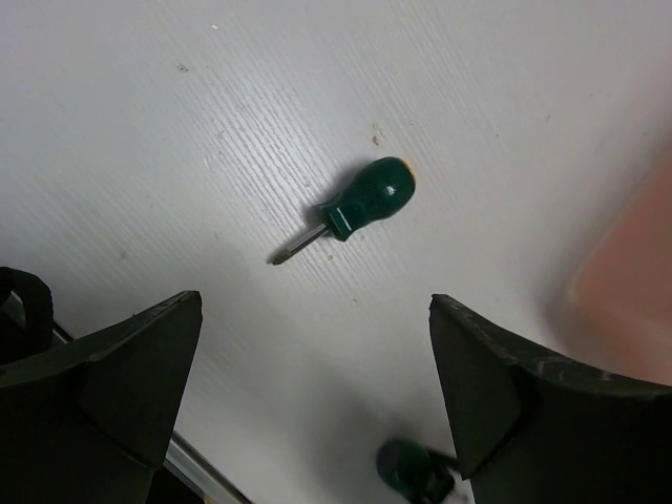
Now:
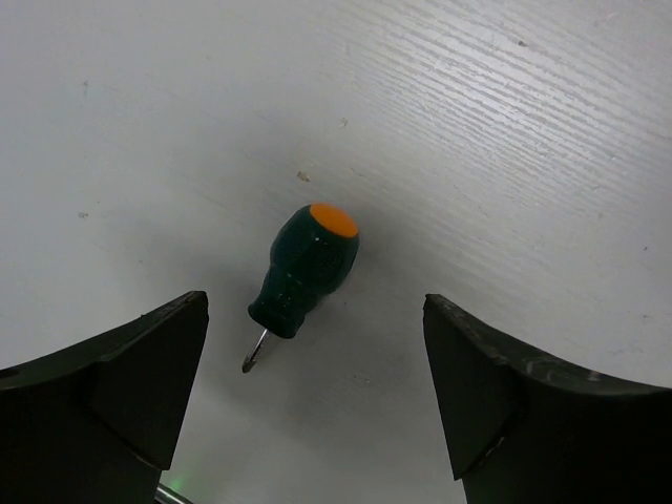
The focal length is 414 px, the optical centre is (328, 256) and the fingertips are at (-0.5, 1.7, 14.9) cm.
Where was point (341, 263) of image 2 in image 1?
[399, 201]
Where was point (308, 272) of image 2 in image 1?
[374, 199]
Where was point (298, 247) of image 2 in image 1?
[378, 177]
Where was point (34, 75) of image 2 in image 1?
out of view
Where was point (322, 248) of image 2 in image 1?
[395, 184]
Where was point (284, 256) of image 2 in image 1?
[364, 179]
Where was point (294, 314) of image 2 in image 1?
[353, 224]
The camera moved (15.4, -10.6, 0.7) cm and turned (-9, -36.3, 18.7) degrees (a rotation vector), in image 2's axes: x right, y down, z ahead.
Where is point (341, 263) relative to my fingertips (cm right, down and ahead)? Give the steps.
In image 1: (399, 201)
Lens distortion: small
Corrected for the turn = (399, 201) rotated by (9, 36.3, -18.7) degrees = (713, 9)
Shift in x = 713 - 341 = 372 px
Pixels from centre = 713 - 328 = 385 px
Depth = (focal length × move right - pixels from centre × move ahead) / shift = (414 × 15.4 - 385 × 0.7) / 372 = (6375.6 - 269.5) / 372 = 6106.1 / 372 = 16.4 cm
Right of the camera = (x - centre x) × depth / focal length = (341 - 328) × 16.4 / 414 = 0.5 cm
Down from the camera = (y - centre y) × depth / focal length = (263 - 256) × 16.4 / 414 = 0.3 cm
From the fingertips = (right, down, depth) - fingertips = (0.5, 0.3, 16.4) - (-0.5, 1.7, 14.9) = (1.0, -1.4, 1.5) cm
Between the fingers? no
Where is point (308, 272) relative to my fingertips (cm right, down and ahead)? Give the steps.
In image 1: (374, 199)
Lens distortion: small
Corrected for the turn = (374, 199) rotated by (9, 36.3, -18.7) degrees = (666, 27)
Shift in x = 666 - 308 = 358 px
Pixels from centre = 666 - 328 = 338 px
Depth = (focal length × move right - pixels from centre × move ahead) / shift = (414 × 15.4 - 338 × 0.7) / 358 = (6375.6 - 236.6) / 358 = 6139 / 358 = 17.1 cm
Right of the camera = (x - centre x) × depth / focal length = (308 - 328) × 17.1 / 414 = -0.8 cm
Down from the camera = (y - centre y) × depth / focal length = (272 - 256) × 17.1 / 414 = 0.7 cm
From the fingertips = (right, down, depth) - fingertips = (-0.8, 0.7, 17.1) - (-0.5, 1.7, 14.9) = (-0.3, -1.0, 2.2) cm
Between the fingers? no
